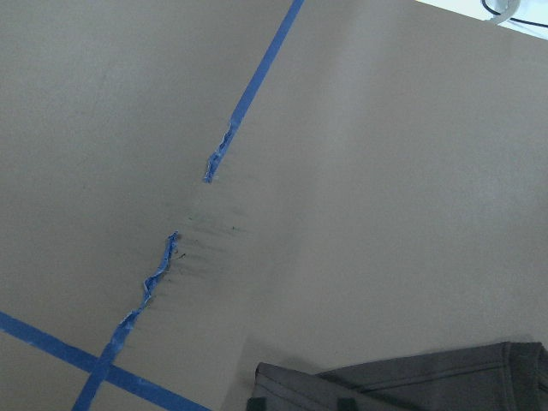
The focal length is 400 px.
Q1. How far away does the spot at (x=145, y=59) sit from the point where this was shot?
A1. 35.6 cm.

Q2. How far away does the spot at (x=158, y=323) sit from the point where this was shot?
A2. 26.7 cm.

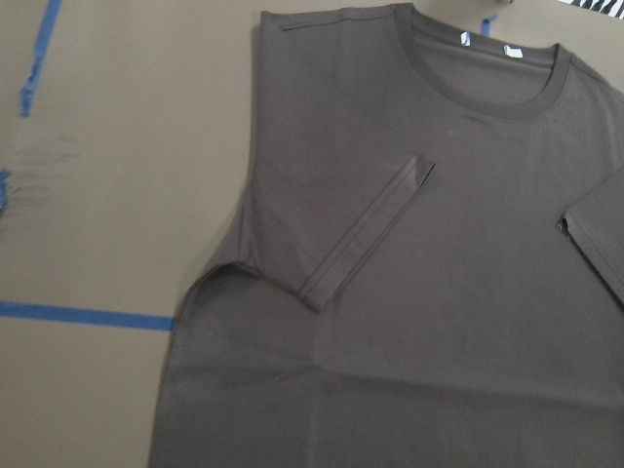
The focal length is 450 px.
Q3. How far away does the spot at (x=561, y=425) sit from the point where this was shot?
A3. 36.3 cm.

Q4. How far away does the spot at (x=214, y=58) sit from the point where this was shot?
A4. 39.4 cm.

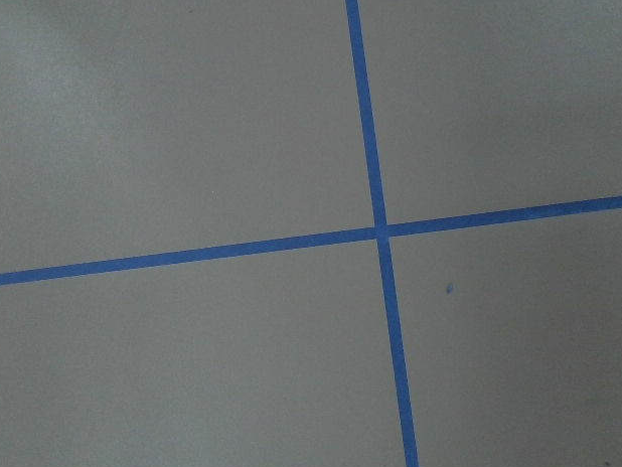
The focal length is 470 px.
Q5. How far away does the spot at (x=556, y=36) sit from the point where this was shot?
A5. 38.3 cm.

Q6. How far away does the spot at (x=567, y=299) sit from the point where this was shot?
A6. 37.7 cm.

